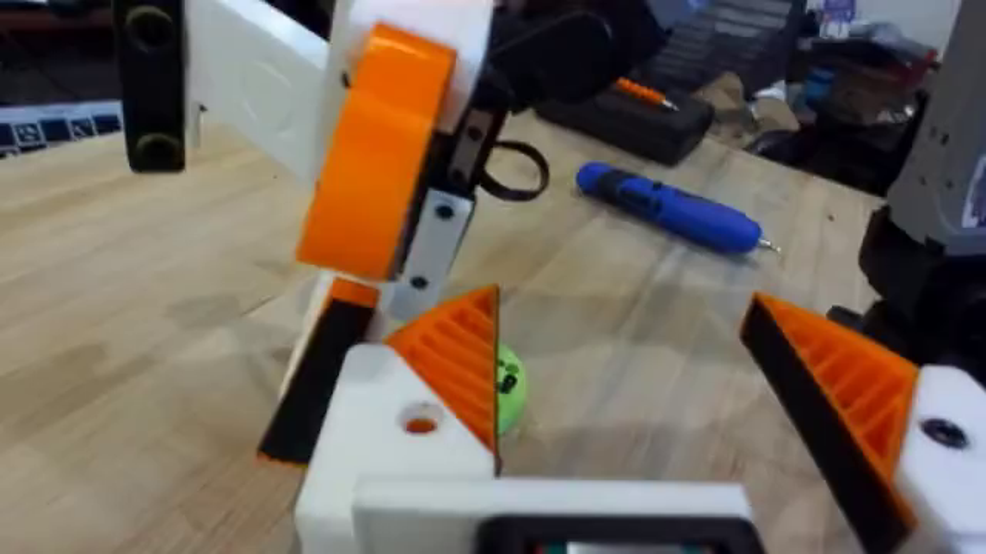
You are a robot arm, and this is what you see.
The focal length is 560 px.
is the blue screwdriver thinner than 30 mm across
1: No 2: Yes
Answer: 1: No
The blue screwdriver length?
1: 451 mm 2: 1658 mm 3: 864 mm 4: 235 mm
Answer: 4: 235 mm
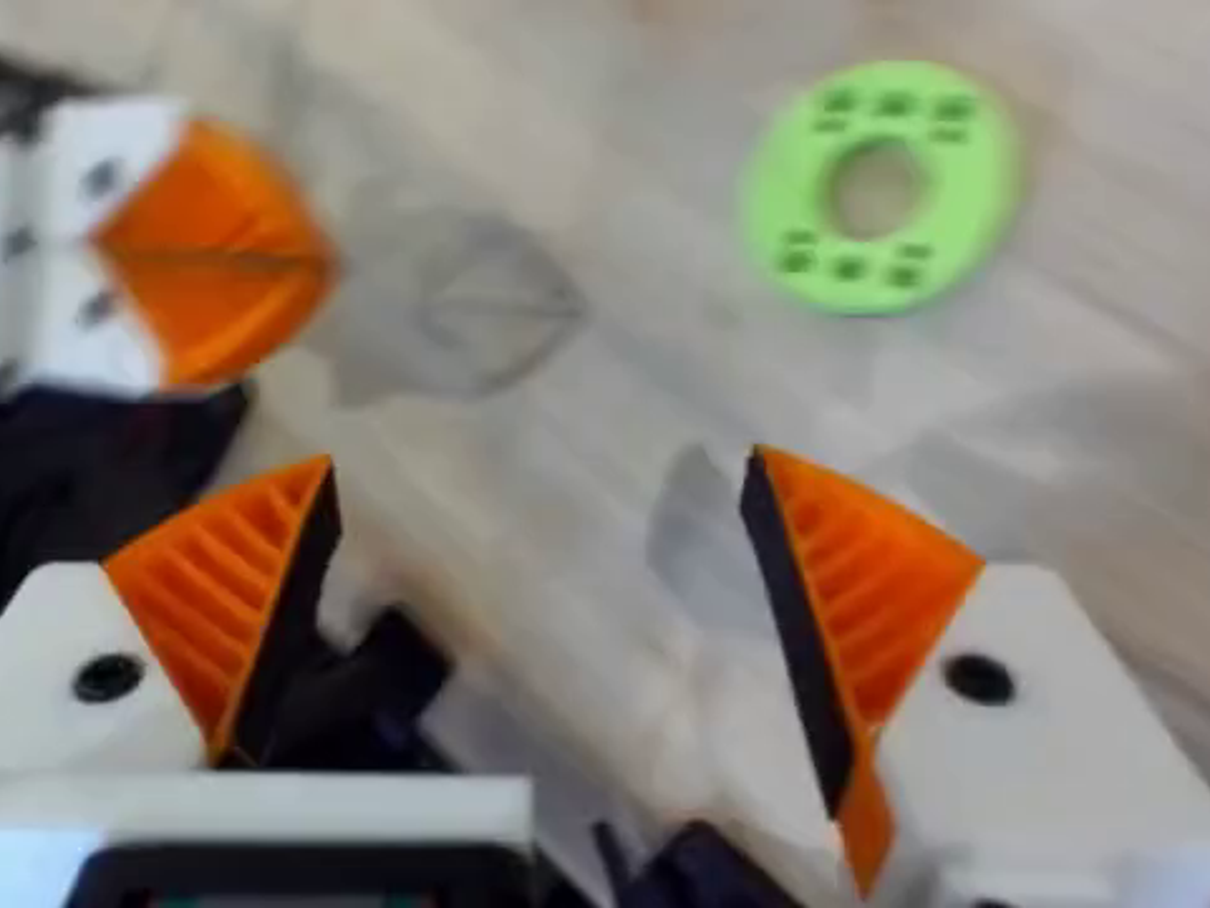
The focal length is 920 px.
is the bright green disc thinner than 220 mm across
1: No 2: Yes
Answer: 2: Yes
